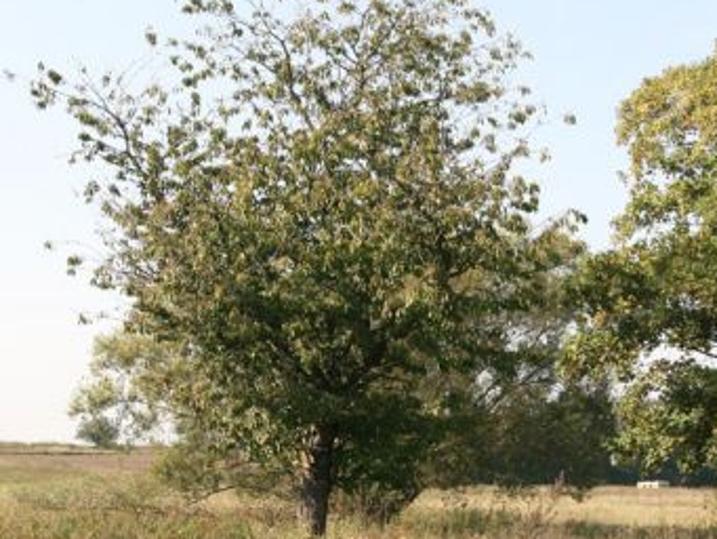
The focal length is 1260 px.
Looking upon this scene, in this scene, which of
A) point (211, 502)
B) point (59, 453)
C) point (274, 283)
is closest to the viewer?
point (274, 283)

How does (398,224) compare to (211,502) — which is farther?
(211,502)

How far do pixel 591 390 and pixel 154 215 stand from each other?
752 inches

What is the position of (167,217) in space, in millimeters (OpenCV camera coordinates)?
(-3869, -1037, 25771)

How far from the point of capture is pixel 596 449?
41.4 m

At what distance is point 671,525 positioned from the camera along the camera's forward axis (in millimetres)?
31933

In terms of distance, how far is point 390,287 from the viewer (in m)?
25.1

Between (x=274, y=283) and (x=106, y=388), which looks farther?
(x=106, y=388)

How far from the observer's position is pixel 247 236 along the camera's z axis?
25.4 metres

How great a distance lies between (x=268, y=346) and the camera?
25.9 meters

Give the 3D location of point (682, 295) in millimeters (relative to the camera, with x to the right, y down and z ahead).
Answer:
(7103, 574, 27540)

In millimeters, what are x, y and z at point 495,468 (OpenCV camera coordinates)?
(4216, 6131, 38696)

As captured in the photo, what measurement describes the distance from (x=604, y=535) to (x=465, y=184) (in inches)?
307

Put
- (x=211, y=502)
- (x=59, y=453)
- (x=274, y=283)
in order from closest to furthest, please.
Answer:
(x=274, y=283)
(x=211, y=502)
(x=59, y=453)

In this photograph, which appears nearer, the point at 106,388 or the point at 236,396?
the point at 236,396

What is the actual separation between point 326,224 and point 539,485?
17.7 meters

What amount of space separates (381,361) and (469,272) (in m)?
3.46

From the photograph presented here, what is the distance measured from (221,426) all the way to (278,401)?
7.05 ft

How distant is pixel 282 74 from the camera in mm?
27626

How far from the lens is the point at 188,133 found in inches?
1049

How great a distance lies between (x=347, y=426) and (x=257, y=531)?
2970 mm

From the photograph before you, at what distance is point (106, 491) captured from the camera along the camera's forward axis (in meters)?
37.1

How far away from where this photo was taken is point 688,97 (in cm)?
2869
